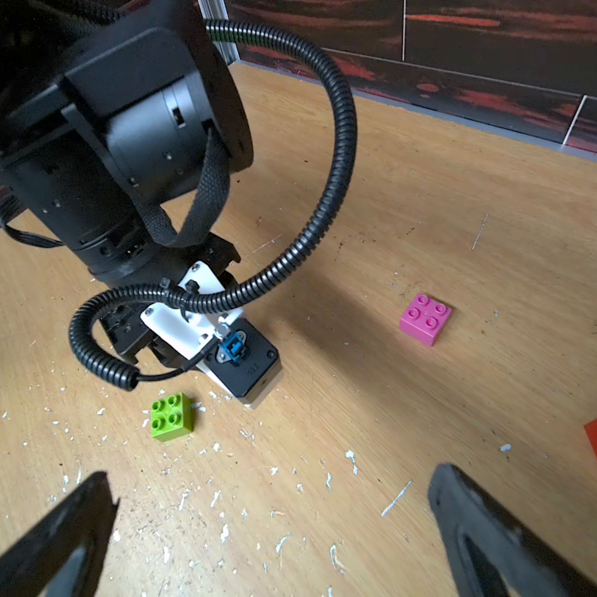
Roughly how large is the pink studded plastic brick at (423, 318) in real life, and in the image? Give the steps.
Actual size ≈ 3.6 cm
Edges: (413, 336), (435, 300)
Size in the image = sqrt((435 - 413)^2 + (336 - 300)^2) = 42 px
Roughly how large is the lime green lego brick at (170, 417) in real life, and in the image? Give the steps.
Actual size ≈ 3.6 cm
Edges: (151, 420), (191, 414)
Size in the image = sqrt((191 - 151)^2 + (420 - 414)^2) = 40 px
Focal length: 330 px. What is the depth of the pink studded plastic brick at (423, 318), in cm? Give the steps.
Distance from the camera = focal length * actual size / size in the image = 330 * 3.6 / 42 = 28.3 cm
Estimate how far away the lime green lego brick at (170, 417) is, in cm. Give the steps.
Distance from the camera = focal length * actual size / size in the image = 330 * 3.6 / 40 = 29.7 cm
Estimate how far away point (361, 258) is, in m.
0.367
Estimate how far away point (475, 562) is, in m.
0.079
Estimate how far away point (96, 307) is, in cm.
17.4
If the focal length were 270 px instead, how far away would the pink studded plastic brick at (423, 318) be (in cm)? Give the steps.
Distance from the camera = focal length * actual size / size in the image = 270 * 3.6 / 42 = 23.1 cm
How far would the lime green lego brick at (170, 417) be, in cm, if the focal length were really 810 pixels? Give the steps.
Distance from the camera = focal length * actual size / size in the image = 810 * 3.6 / 40 = 72.9 cm
